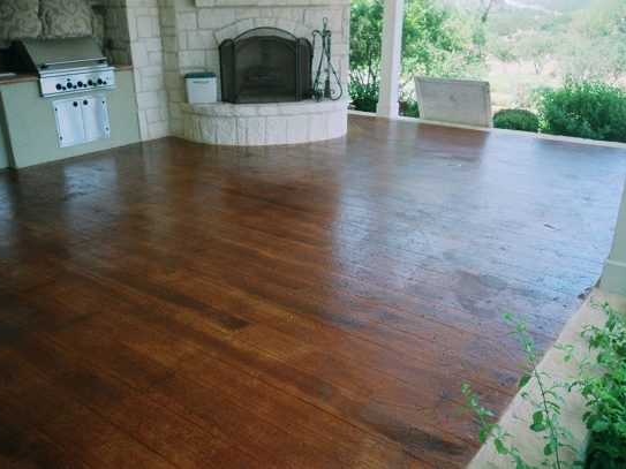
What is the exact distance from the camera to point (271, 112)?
20.3 ft

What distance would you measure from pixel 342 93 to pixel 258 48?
1.16 meters

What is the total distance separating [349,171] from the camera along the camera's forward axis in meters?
5.24

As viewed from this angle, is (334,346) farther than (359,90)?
No

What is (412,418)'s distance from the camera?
6.71ft

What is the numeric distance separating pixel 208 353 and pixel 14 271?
59.7 inches

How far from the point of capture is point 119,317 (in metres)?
2.71

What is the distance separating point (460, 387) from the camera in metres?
2.22

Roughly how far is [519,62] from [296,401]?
31.8ft

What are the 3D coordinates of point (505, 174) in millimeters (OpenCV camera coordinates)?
(1741, -543, 5115)

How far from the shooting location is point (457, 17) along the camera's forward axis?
949 cm

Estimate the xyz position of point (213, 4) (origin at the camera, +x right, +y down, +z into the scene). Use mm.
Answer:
(-1082, -2513, 6071)

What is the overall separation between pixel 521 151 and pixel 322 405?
462 cm

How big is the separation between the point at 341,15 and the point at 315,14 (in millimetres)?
345

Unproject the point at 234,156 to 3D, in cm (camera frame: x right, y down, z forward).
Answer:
(-82, -82, 583)

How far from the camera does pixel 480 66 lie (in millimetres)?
9998

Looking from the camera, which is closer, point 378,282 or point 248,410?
point 248,410

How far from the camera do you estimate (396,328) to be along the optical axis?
2.62 meters

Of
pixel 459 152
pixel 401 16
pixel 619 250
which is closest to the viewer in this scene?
pixel 619 250

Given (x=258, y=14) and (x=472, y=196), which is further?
(x=258, y=14)

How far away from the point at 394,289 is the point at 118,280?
1526mm

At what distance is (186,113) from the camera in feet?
20.9

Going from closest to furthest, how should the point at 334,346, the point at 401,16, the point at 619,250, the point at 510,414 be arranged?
the point at 510,414, the point at 334,346, the point at 619,250, the point at 401,16
